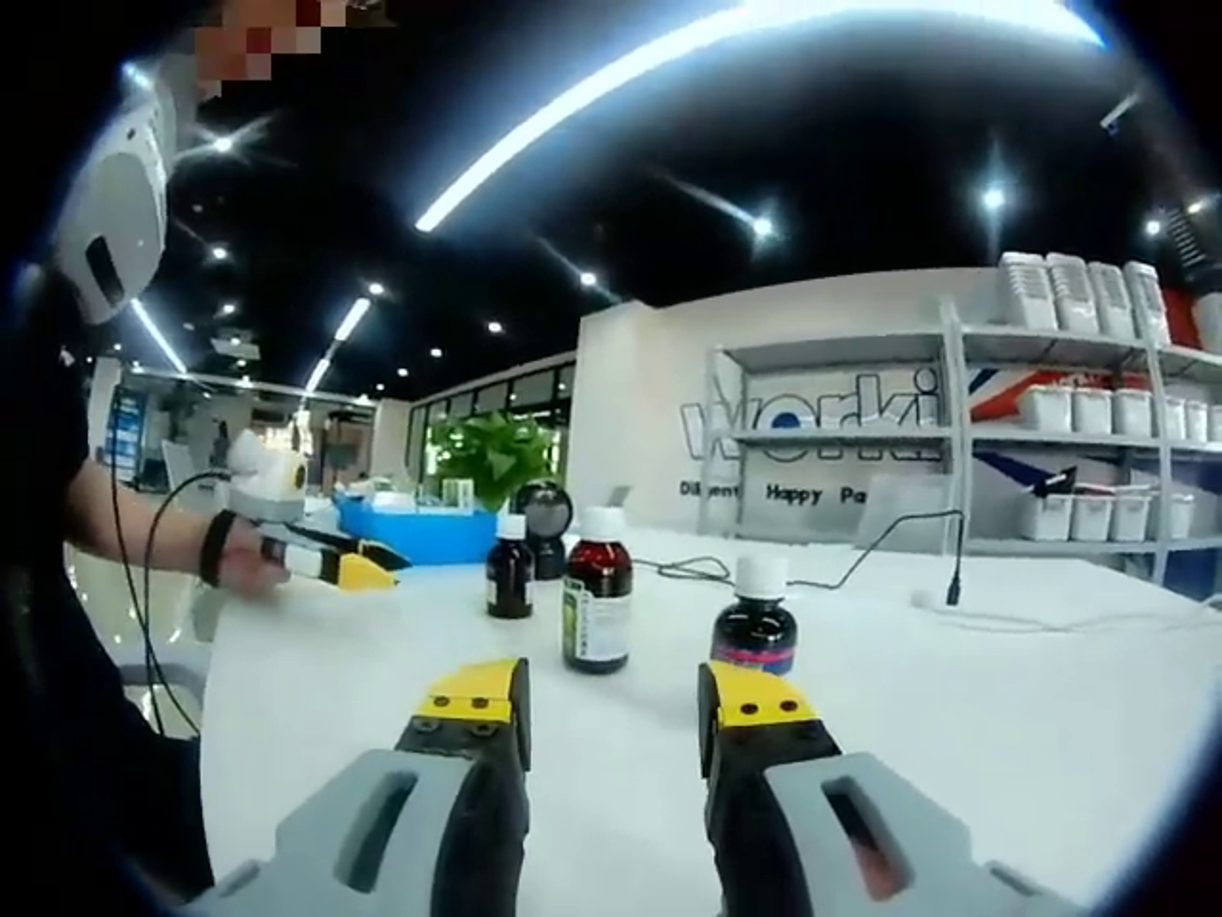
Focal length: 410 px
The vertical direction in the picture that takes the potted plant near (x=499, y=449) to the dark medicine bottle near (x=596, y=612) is down.
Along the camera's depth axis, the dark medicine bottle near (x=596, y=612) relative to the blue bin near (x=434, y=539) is closer.
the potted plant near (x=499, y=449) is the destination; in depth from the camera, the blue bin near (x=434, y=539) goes farther
